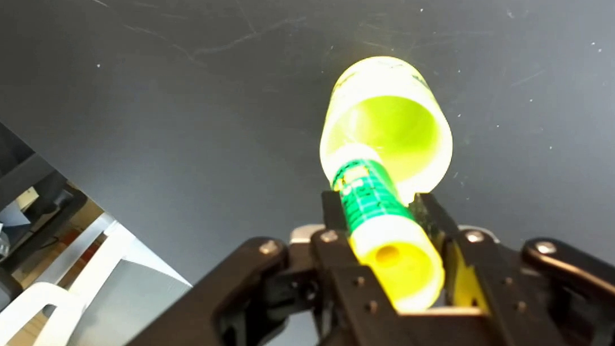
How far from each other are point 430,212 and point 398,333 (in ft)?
0.25

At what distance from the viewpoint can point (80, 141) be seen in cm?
41.0

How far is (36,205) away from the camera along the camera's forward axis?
822 mm

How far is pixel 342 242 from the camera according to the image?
12.3 cm

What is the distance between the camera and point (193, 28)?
1.130ft

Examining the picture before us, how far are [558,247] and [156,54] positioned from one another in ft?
1.11

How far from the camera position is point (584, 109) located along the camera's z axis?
341 mm

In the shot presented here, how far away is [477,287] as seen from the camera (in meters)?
0.10

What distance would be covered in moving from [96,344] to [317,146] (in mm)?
572

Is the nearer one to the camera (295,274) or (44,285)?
(295,274)

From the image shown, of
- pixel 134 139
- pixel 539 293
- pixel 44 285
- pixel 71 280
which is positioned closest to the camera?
pixel 539 293

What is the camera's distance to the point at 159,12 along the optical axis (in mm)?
341

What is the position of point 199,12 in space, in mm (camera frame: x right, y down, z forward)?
(-88, -131, 338)

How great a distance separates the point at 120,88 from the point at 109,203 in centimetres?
13.5

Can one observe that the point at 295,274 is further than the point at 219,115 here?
No

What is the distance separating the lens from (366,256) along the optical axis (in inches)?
5.24

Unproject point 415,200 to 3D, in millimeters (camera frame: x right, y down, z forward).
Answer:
(42, 11, 163)

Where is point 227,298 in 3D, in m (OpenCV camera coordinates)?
(-0.019, 0.029, 0.097)

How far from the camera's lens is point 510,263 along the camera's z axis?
0.12 m

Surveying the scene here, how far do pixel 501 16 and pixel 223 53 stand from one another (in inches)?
8.72

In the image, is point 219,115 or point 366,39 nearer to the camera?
point 366,39

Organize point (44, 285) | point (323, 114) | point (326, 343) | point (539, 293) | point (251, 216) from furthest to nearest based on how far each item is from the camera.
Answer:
point (44, 285)
point (251, 216)
point (323, 114)
point (539, 293)
point (326, 343)

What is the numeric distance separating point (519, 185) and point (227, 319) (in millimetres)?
357
